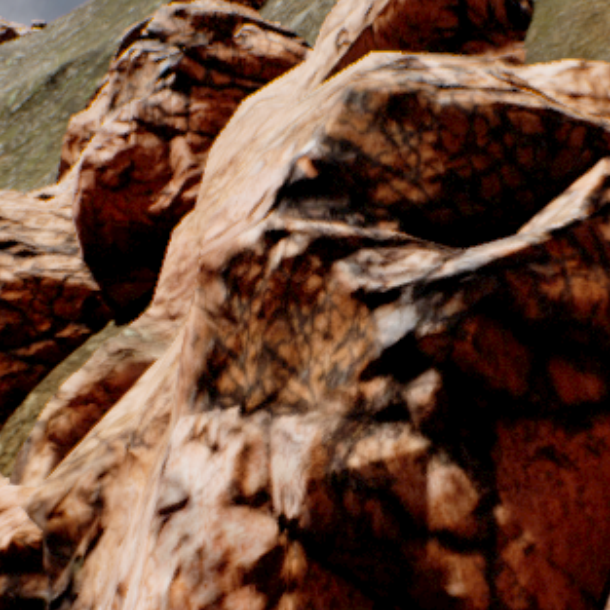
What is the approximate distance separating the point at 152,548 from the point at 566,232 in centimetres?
761

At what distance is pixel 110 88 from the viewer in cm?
3297

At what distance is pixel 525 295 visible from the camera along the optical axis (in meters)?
8.59

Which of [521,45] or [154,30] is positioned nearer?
[521,45]

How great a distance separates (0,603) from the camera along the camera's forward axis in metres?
15.5

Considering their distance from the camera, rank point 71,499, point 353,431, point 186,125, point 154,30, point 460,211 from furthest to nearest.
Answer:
point 154,30 → point 186,125 → point 71,499 → point 460,211 → point 353,431

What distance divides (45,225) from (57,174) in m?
15.9

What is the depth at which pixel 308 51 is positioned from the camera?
108 feet

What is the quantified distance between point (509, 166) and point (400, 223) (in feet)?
7.28

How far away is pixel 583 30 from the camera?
20.4 m

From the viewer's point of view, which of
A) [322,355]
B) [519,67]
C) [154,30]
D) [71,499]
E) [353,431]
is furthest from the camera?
[154,30]

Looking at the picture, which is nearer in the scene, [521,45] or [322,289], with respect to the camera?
[322,289]

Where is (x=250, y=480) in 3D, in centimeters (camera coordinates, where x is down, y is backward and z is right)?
(256, -874, -78)

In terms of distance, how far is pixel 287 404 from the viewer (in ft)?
30.6

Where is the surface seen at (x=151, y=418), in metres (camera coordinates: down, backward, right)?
(2.84, -15.11, -3.76)

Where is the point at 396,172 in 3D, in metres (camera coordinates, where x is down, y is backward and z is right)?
(-2.16, -11.15, 1.58)

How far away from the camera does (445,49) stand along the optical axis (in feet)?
71.3

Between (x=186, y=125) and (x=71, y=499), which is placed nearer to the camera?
(x=71, y=499)

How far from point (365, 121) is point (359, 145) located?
490 millimetres

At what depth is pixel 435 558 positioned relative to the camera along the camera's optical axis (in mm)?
7502

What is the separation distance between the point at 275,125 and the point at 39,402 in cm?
1728

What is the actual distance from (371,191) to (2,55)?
79.1 metres

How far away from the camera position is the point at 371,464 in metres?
7.94
